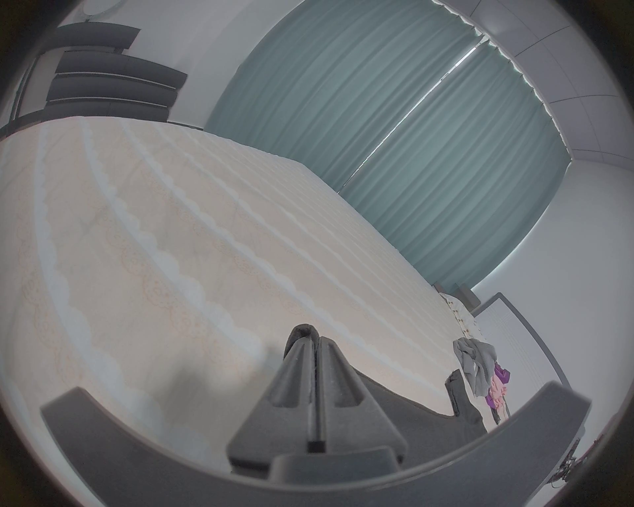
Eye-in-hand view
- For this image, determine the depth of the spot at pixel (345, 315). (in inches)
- It's roughly 8.7 inches from the lens.
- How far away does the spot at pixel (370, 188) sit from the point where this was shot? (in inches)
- Maybe 53.5 inches.
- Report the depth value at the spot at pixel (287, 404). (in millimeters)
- 46 millimeters, roughly.
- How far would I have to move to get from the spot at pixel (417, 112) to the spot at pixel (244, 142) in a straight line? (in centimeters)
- 164.3 centimeters or so.
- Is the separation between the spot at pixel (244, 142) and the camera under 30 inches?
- no
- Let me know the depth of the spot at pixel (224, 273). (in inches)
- 5.7 inches, roughly.
